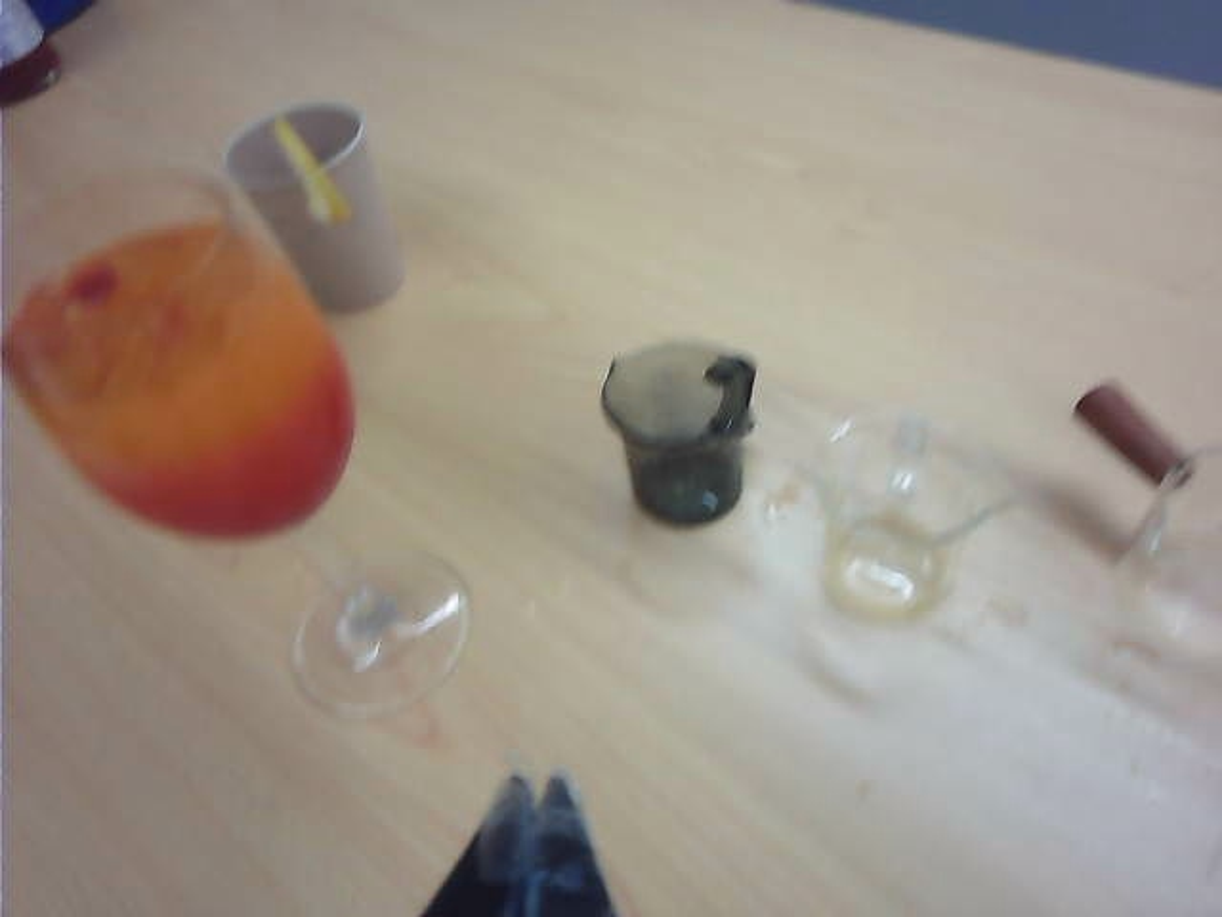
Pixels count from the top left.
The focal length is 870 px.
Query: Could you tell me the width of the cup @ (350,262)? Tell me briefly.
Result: About 0.061 m, judging by the image.
